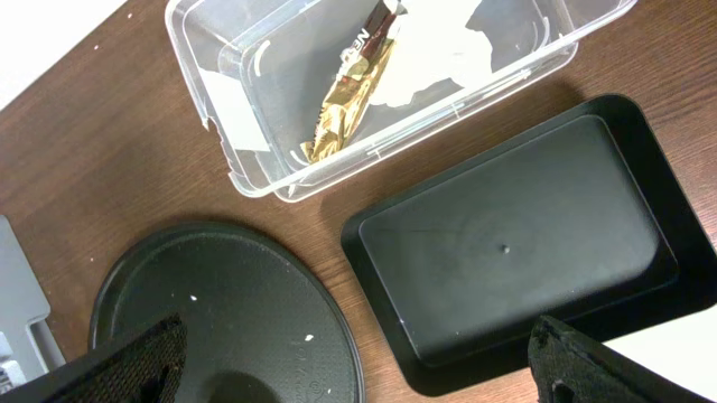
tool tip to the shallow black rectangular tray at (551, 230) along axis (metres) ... 0.222
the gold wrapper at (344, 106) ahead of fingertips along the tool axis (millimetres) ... 269
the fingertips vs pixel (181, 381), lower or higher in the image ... higher
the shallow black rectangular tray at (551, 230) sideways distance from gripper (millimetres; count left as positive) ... -180
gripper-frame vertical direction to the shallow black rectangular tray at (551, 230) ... down
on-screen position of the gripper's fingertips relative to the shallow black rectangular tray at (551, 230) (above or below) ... below
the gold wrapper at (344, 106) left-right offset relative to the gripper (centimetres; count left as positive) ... 1.2
